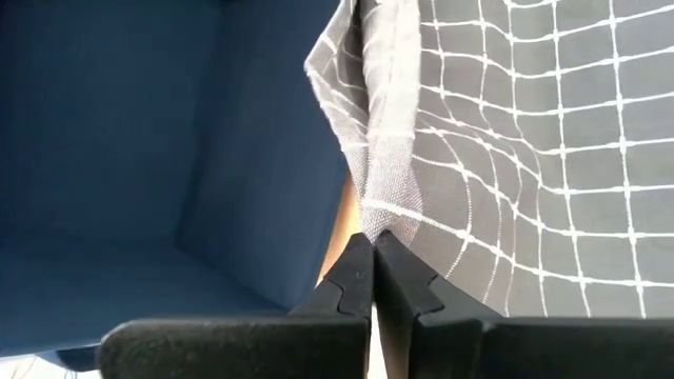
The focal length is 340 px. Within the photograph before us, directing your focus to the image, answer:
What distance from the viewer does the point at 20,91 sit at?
1.173ft

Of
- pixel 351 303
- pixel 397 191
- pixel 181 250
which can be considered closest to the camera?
pixel 351 303

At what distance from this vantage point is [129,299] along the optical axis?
0.961 ft

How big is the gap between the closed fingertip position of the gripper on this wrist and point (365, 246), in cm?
1.6

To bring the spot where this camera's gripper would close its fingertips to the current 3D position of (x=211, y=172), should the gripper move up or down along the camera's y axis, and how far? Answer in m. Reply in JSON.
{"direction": "up", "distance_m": 0.046}

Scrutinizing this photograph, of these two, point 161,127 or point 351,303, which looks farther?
point 161,127

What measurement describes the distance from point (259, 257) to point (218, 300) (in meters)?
0.06

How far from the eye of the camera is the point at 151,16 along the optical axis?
1.377 ft

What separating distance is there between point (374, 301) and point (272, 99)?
1.112 feet

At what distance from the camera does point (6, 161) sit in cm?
35.7

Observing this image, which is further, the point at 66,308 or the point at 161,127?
the point at 161,127

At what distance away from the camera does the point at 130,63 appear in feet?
1.35

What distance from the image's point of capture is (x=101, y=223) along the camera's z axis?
1.350ft

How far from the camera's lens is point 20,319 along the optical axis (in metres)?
0.23

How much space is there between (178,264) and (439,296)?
1.274ft

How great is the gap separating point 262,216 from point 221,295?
0.09 m

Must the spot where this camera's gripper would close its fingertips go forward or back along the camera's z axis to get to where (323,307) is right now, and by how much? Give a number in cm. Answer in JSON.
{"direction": "back", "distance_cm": 4.9}

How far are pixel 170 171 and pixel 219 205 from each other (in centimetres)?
10.1

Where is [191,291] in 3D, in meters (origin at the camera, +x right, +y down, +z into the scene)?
(-0.145, 0.095, 0.330)

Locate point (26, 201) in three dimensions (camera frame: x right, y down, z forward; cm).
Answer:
(-34.2, 0.9, 36.9)

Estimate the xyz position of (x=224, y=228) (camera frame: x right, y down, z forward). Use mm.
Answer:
(-133, 42, 395)

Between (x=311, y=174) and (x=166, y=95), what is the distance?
0.805 ft

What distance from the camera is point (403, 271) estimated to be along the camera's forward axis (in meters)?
0.08

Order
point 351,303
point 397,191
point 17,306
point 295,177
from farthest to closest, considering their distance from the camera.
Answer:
point 295,177 > point 17,306 > point 397,191 > point 351,303

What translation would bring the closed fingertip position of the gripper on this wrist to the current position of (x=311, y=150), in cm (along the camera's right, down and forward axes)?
(-3.9, -6.3, 23.6)

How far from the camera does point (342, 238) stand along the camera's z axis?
0.33 meters
